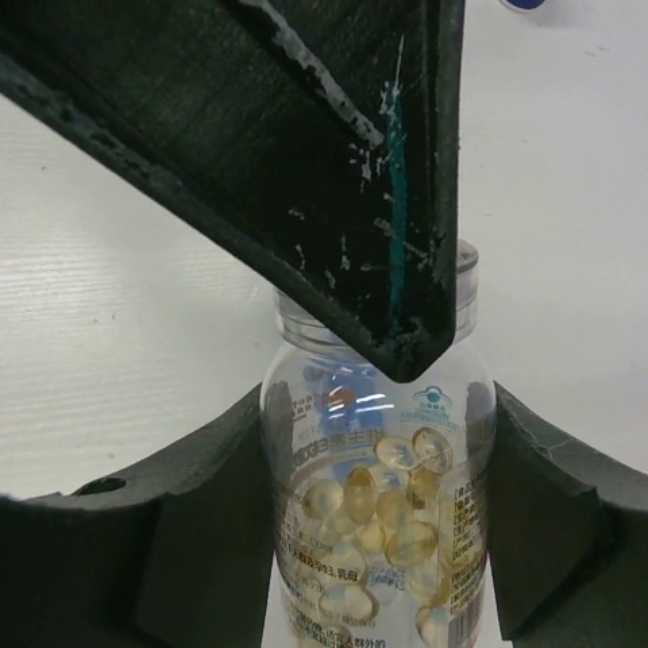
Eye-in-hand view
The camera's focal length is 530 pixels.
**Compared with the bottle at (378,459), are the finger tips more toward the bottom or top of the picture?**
top

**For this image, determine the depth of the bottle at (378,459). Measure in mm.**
99

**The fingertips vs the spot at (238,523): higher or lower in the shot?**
higher

